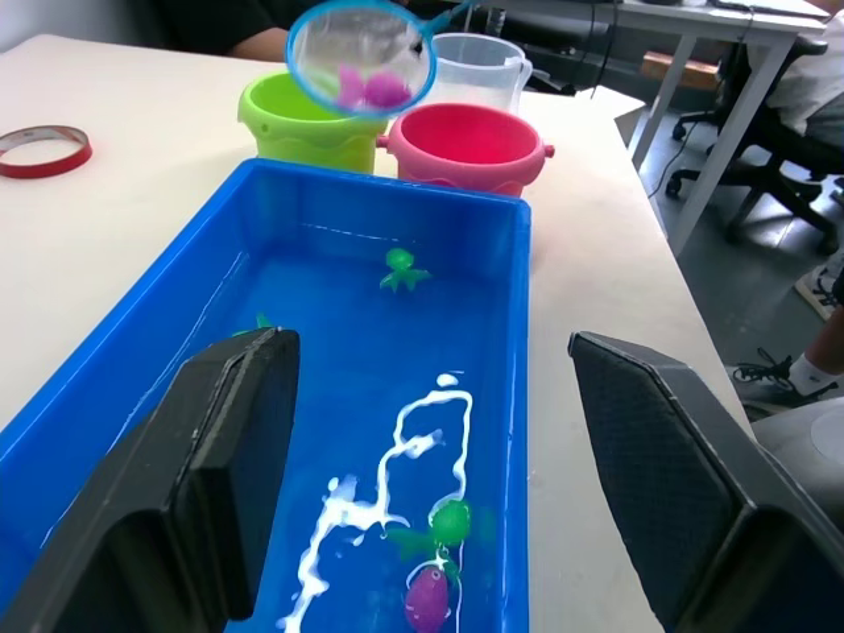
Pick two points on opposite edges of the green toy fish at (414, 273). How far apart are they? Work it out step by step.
Physical size ~ 2.9 cm
Edge pixels: (390, 268), (430, 277)
Size in pixels = sqrt((430 - 390)**2 + (277 - 268)**2) = 41 px
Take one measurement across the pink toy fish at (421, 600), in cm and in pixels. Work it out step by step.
Physical size ~ 1.6 cm
Edge pixels: (406, 600), (447, 600)
Size in pixels = 447 - 406 = 41 px
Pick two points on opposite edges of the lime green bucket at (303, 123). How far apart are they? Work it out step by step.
Physical size ~ 9.8 cm
Edge pixels: (238, 104), (375, 145)
Size in pixels = sqrt((375 - 238)**2 + (145 - 104)**2) = 143 px
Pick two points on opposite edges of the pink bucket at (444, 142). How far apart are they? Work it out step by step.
Physical size ~ 11.3 cm
Edge pixels: (388, 134), (546, 158)
Size in pixels = sqrt((546 - 388)**2 + (158 - 134)**2) = 160 px
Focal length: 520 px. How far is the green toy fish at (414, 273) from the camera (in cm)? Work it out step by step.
Depth = focal length * physical size / size in pixels = 520 * 2.9 / 41 = 36.8 cm
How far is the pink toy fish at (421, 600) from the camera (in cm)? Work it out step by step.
Depth = focal length * physical size / size in pixels = 520 * 1.6 / 41 = 20.3 cm
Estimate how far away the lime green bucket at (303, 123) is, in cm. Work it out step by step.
Depth = focal length * physical size / size in pixels = 520 * 9.8 / 143 = 35.6 cm
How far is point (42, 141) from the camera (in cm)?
51.4
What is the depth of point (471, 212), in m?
0.342
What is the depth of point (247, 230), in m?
0.339
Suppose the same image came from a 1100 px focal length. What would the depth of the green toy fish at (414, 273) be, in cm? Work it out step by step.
Depth = focal length * physical size / size in pixels = 1100 * 2.9 / 41 = 77.8 cm
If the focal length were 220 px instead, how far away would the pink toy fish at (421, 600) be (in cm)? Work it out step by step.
Depth = focal length * physical size / size in pixels = 220 * 1.6 / 41 = 8.6 cm
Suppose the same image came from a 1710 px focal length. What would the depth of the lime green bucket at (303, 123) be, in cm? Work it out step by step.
Depth = focal length * physical size / size in pixels = 1710 * 9.8 / 143 = 117.2 cm
